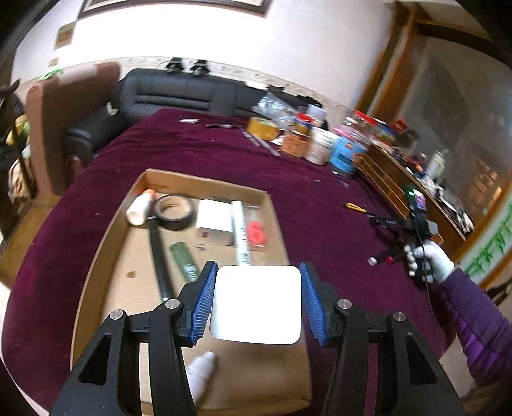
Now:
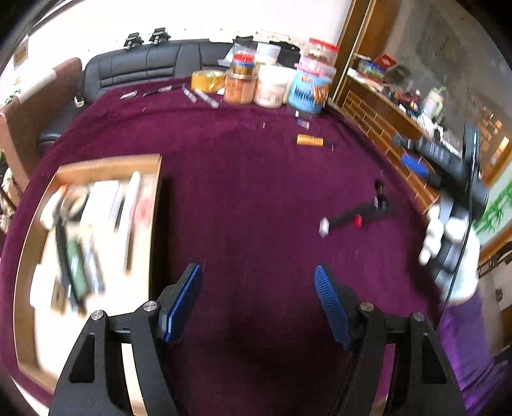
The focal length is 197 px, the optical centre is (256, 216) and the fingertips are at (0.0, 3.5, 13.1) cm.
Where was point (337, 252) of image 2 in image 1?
[381, 282]
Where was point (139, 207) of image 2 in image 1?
[250, 230]
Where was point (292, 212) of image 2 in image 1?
[347, 250]
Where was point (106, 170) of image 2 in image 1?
[209, 187]
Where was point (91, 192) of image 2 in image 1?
[199, 202]
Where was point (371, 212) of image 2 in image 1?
[399, 254]
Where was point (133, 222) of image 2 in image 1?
[248, 241]
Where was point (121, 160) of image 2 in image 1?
[221, 182]
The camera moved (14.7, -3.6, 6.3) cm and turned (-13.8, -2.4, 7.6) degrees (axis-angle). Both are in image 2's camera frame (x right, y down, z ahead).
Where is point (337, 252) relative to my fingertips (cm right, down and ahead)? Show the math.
In image 1: (381, 282)
Lens distortion: too large to triangulate
Depth ~ 24.9 cm
Right of the camera ~ 11.0 cm
Down from the camera ~ 5.0 cm
Offset = (right, down, depth) - fingertips = (11.0, 5.0, 24.9) - (0.0, 3.5, 13.1) = (11.0, 1.5, 11.8) cm
Would the fingertips close on that exact spot? no
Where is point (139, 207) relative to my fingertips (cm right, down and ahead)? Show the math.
In image 1: (250, 230)
Lens distortion: too large to triangulate
Depth ~ 21.7 cm
Right of the camera ~ -14.8 cm
Down from the camera ~ -1.1 cm
Offset = (right, down, depth) - fingertips = (-14.8, -1.1, 21.7) - (0.0, 3.5, 13.1) = (-14.8, -4.6, 8.6) cm
Would the fingertips close on that exact spot? no
